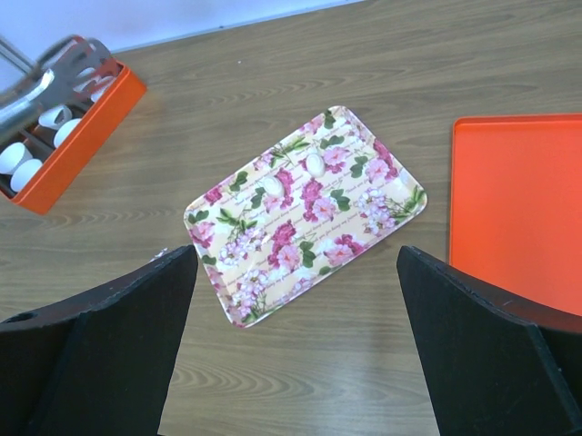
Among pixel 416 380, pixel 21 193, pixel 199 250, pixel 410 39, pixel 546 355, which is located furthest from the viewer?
pixel 21 193

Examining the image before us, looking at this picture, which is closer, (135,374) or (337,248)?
(135,374)

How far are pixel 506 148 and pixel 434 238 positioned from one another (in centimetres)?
15.0

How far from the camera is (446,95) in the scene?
19.68 inches

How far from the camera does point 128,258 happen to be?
0.557 m

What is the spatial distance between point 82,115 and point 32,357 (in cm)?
79.3

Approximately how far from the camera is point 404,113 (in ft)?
1.670

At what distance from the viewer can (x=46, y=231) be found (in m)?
0.635

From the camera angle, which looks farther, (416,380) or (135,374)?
(416,380)

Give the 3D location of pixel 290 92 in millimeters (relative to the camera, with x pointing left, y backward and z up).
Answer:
(7, -588, 214)

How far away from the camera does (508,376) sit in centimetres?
7.6

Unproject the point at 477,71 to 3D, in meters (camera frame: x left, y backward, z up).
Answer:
(-0.260, -0.500, 0.213)

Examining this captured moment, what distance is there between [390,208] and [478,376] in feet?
1.253

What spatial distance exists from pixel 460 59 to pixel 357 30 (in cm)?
18.0

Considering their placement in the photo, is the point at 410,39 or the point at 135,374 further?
the point at 410,39

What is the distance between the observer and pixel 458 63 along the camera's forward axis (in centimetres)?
51.4

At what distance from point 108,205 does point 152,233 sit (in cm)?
12.0

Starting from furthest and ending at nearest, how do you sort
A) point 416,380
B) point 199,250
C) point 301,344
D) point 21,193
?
point 21,193 → point 199,250 → point 301,344 → point 416,380

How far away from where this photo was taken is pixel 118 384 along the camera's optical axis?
0.090 meters

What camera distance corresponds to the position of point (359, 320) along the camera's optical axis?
0.422 metres

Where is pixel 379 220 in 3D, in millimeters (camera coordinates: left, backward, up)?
(-108, -456, 1)

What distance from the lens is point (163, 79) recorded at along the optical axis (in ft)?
2.296

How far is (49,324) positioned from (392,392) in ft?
1.279
